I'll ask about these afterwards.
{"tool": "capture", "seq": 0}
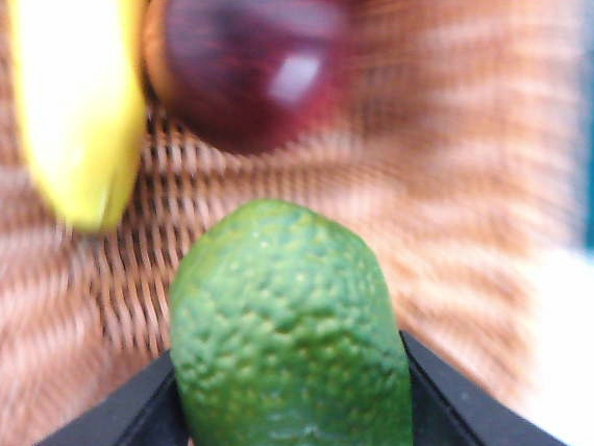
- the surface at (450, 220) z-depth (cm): 18.1
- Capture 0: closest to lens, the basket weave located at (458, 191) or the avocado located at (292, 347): avocado
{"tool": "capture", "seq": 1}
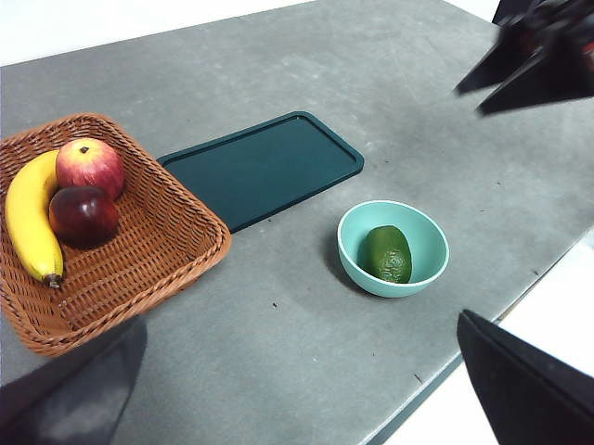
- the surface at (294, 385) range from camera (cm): 39.0
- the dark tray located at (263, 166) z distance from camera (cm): 58.6
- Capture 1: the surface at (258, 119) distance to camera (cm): 66.3
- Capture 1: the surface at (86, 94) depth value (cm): 65.3
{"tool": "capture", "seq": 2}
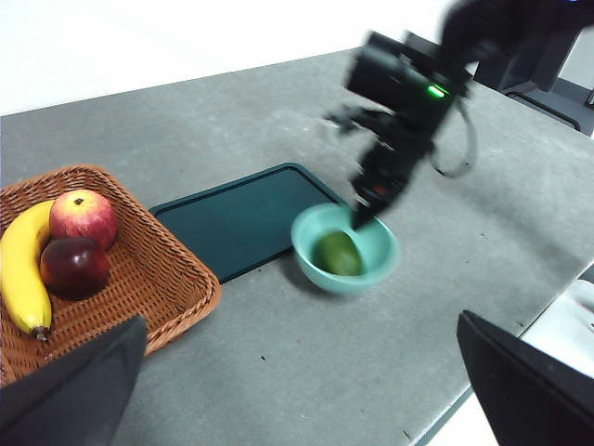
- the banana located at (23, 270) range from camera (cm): 42.5
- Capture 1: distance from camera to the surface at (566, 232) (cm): 56.5
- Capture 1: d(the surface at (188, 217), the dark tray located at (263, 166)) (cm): 17.1
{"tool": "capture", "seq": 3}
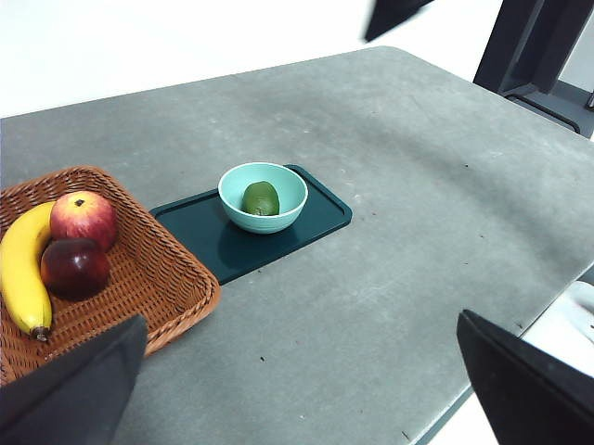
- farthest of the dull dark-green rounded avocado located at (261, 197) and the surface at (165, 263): dull dark-green rounded avocado located at (261, 197)
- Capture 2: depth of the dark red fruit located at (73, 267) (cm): 42.5
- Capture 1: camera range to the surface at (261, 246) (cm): 49.5
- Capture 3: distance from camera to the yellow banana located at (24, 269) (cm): 42.8
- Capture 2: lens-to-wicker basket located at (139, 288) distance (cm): 47.5
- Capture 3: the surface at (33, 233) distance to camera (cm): 46.5
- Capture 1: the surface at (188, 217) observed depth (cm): 44.7
